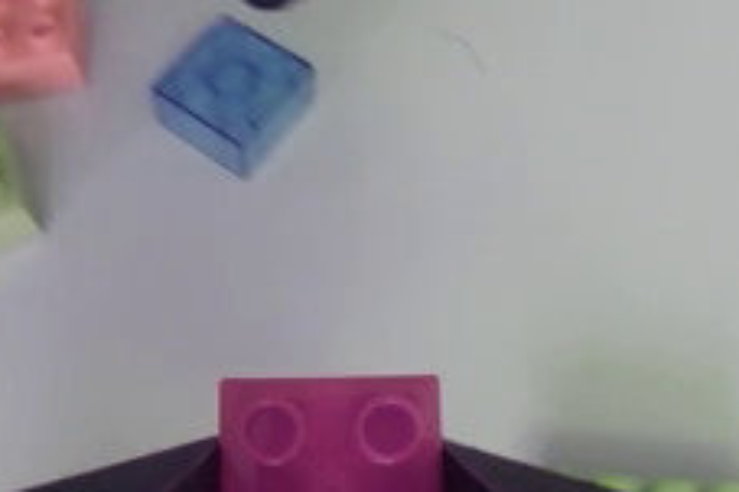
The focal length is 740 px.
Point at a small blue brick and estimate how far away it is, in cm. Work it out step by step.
Position in the image: (236, 86)
Endpoints: (196, 147), (268, 39)
Size in pixels = sqrt((268 - 196)**2 + (147 - 39)**2) = 130 px
Real size ~ 3.5 cm
Distance = focal length * real size / size in pixels = 740 * 3.5 / 130 = 19.9 cm
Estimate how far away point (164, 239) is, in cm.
19.1
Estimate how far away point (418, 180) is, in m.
0.200
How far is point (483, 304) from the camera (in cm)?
18.9
